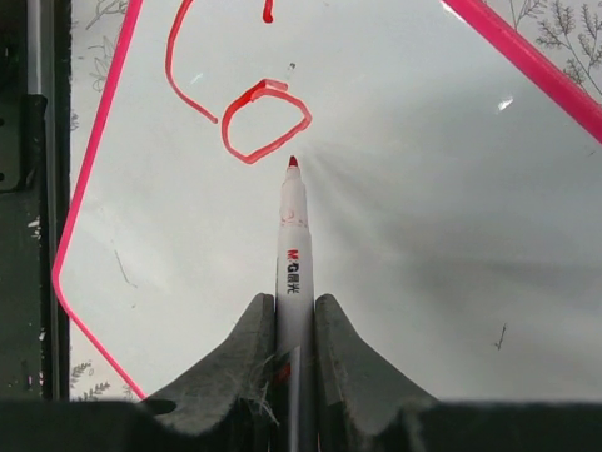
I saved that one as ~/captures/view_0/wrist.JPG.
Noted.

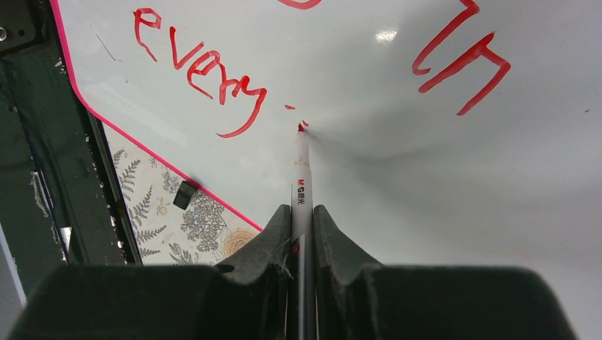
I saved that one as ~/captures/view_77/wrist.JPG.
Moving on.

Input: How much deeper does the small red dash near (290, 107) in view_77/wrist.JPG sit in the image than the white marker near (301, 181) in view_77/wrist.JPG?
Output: about 2.8 cm
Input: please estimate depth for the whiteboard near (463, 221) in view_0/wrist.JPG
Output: about 17.3 cm
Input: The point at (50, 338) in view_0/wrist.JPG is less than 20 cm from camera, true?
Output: no
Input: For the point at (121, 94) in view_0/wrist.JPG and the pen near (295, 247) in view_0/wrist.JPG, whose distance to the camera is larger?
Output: the point at (121, 94) in view_0/wrist.JPG
